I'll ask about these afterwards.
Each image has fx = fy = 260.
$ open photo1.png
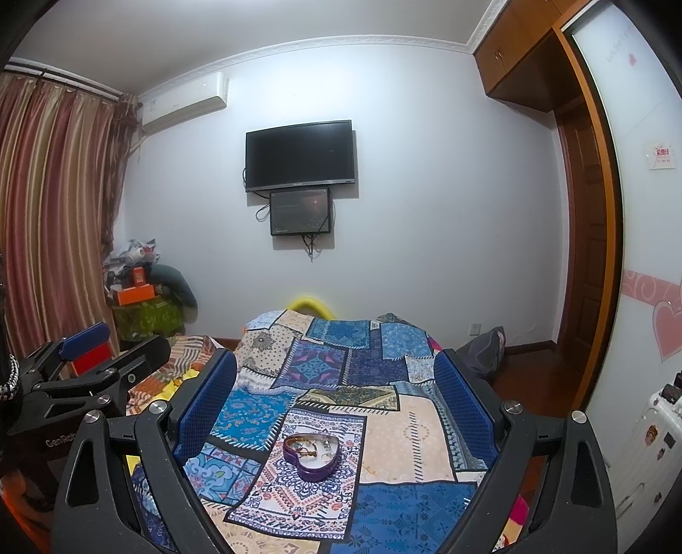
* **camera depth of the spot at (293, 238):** 5.6 feet
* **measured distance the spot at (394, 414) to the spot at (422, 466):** 0.6 feet
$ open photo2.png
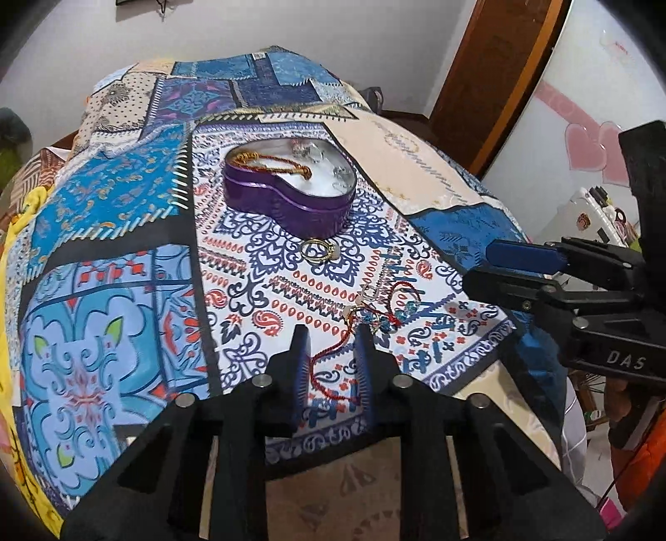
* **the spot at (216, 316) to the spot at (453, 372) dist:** 0.4 feet
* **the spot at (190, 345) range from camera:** 0.4 feet
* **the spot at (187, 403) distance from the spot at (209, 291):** 0.3 feet
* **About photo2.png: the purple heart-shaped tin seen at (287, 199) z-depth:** 0.5 feet
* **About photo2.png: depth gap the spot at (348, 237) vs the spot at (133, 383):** 0.3 feet
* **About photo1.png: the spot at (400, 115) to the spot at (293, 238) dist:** 3.7 feet
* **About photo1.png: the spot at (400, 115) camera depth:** 4.9 feet
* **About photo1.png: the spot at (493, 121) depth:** 4.6 feet
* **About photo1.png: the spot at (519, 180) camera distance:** 4.8 feet
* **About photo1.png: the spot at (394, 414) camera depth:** 1.7 feet
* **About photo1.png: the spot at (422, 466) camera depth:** 1.2 feet
